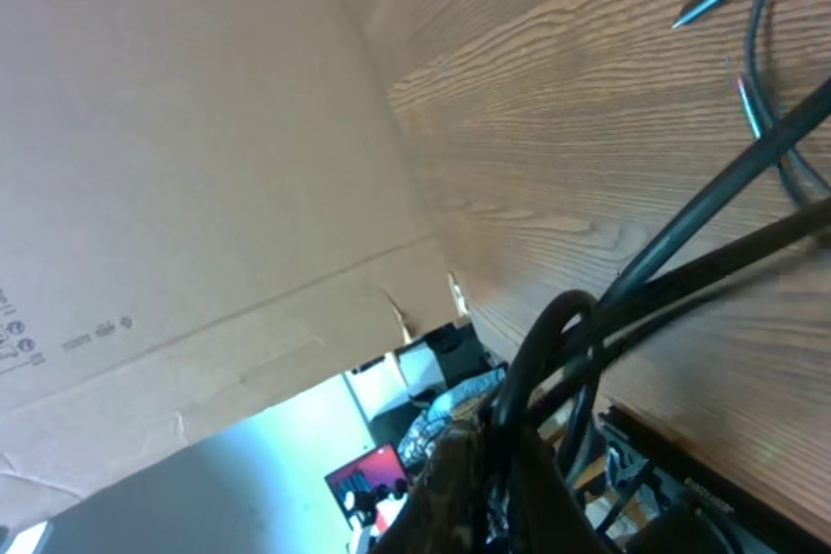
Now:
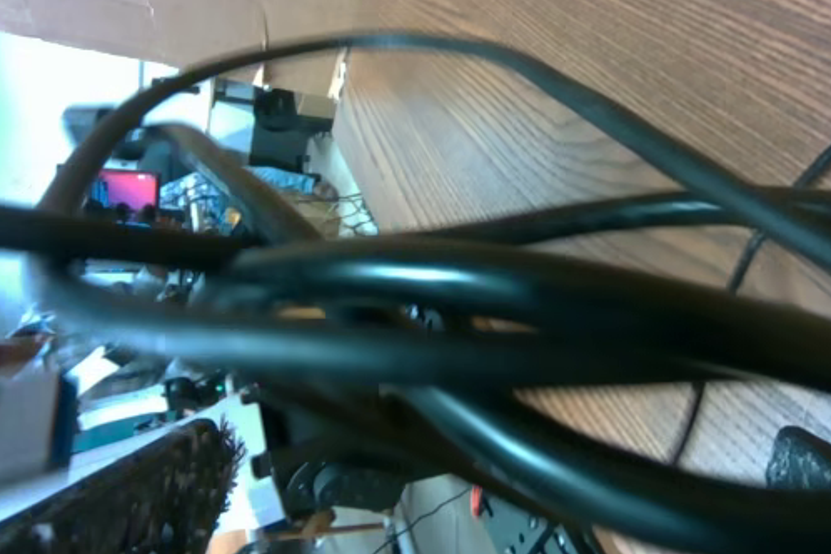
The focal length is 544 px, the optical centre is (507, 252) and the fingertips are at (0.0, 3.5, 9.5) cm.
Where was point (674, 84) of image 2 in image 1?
[655, 176]
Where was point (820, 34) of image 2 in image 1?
[715, 88]
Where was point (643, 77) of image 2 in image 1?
[634, 183]
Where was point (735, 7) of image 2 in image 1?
[653, 103]
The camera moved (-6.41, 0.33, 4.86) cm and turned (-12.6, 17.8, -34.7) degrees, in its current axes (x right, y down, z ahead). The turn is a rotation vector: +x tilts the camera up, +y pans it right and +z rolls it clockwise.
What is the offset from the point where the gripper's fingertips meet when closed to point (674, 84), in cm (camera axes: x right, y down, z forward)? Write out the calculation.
In image 1: (655, 176)
Lens distortion: small
With the camera's turn undone = (655, 176) rotated by (12.6, -17.8, 34.7) degrees = (546, 111)
Disparity in x = 546 - 674 = -128 px
Pixels from centre = 546 - 507 = 39 px
Depth = (focal length * move right - pixels from centre * move ahead) / disparity = (544 * (-6.41) - 39 * 4.86) / (-128) = (-3487.04 - 189.54) / (-128) = -3676.58 / (-128) = 28.7 cm
Right of the camera = (x - centre x) * depth / focal length = (674 - 507) * 28.7 / 544 = 8.8 cm
Down from the camera = (y - centre y) * depth / focal length = (84 - 252) * 28.7 / 544 = -8.9 cm
Offset = (right, down, depth) - fingertips = (8.8, -8.9, 28.7) - (0.0, 3.5, 9.5) = (8.8, -12.4, 19.2) cm
Between the fingers? no
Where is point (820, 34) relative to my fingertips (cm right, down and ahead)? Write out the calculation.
In image 1: (715, 88)
Lens distortion: small
With the camera's turn undone = (715, 88) rotated by (12.6, -17.8, 34.7) degrees = (641, 76)
Disparity in x = 641 - 820 = -179 px
Pixels from centre = 641 - 507 = 134 px
Depth = (focal length * move right - pixels from centre * move ahead) / disparity = (544 * (-6.41) - 134 * 4.86) / (-179) = (-3487.04 - 651.24) / (-179) = -4138.28 / (-179) = 23.1 cm
Right of the camera ≈ 13.4 cm
Down from the camera ≈ -9.4 cm
Offset = (right, down, depth) - fingertips = (13.4, -9.4, 23.1) - (0.0, 3.5, 9.5) = (13.4, -12.9, 13.6) cm
Between the fingers? no
